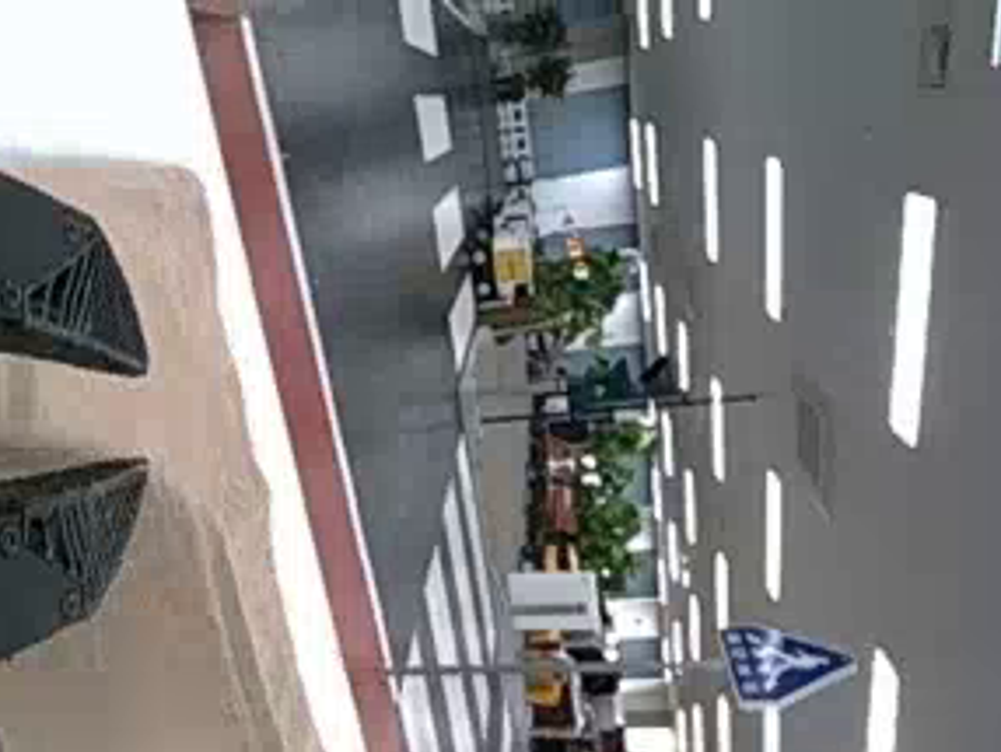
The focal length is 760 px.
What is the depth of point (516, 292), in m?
8.854
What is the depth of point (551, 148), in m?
14.410
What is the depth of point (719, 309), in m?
8.255
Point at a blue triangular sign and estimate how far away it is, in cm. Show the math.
Location: (782, 669)
Opposite edges: (729, 668), (855, 668)
Apparent size = 855 - 729 = 126 px
True size ≈ 48.8 cm
Distance from the camera = focal length · true size / apparent size = 760 · 48.8 / 126 = 294.3 cm
